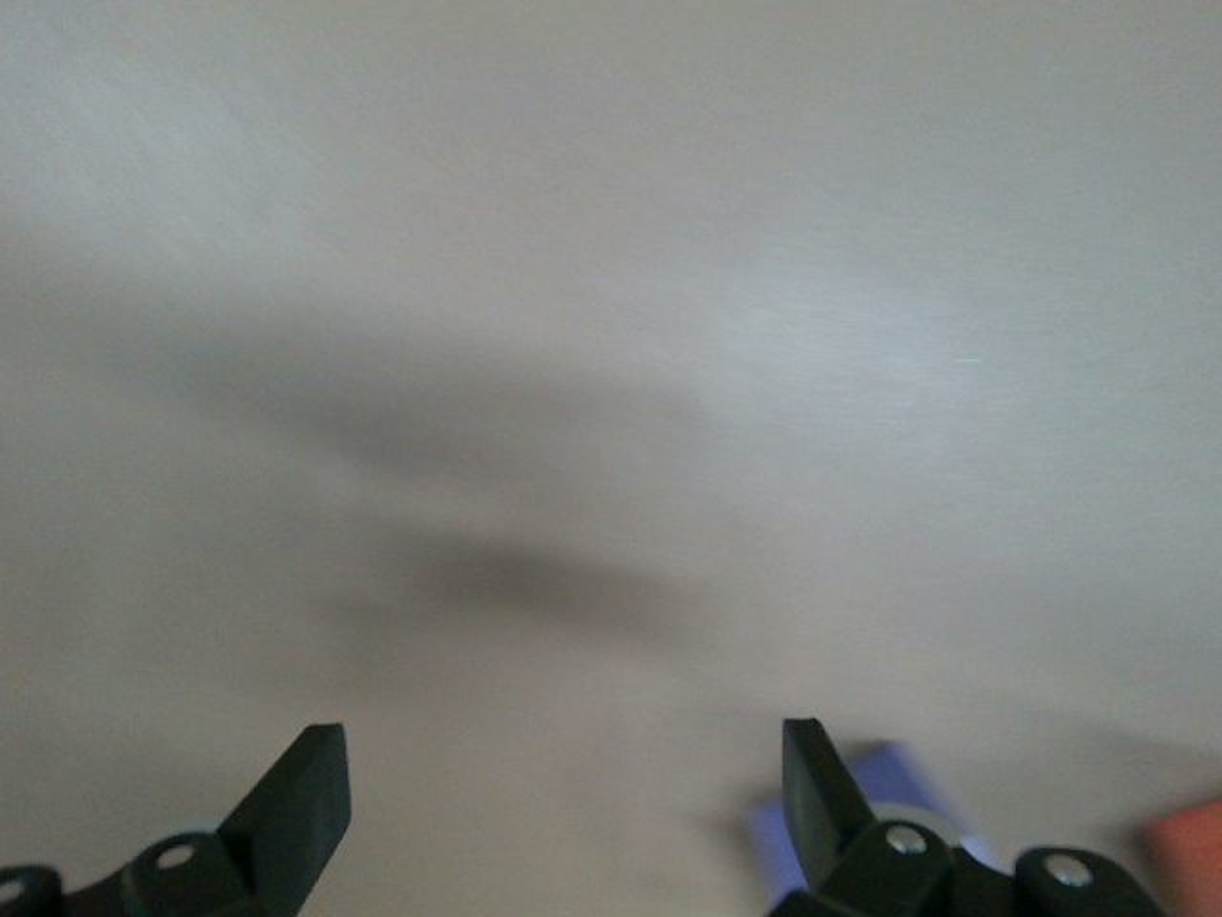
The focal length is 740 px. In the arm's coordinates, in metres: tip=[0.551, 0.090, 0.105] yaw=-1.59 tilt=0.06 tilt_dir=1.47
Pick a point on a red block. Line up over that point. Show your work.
Red block: pixel (1186, 839)
Going straight down, the gripper lands at: (601, 589)
Gap right in the image ≈ 0.207 m
Gap up in the image ≈ -0.085 m
Image right, in the arm's axes = (cos(yaw), sin(yaw)) = (cos(-1.59), sin(-1.59)) = (-0.019, -1.000)
Image up, in the arm's axes = (-sin(yaw), cos(yaw)) = (1.000, -0.019)
Move = gap right * image right + gap up * image up = 0.207 * (-0.019, -1.000) + (-0.085) * (1.000, -0.019) = (-0.089, -0.205) m
New position = tip + move = (0.551, 0.090) + (-0.089, -0.205) = (0.462, -0.115) m
Distance to move = sqrt((-0.089)^2 + (-0.205)^2) = 0.223 m
Lined up before the move (within 0.02 m)? 0.223 >= 0.02, so no
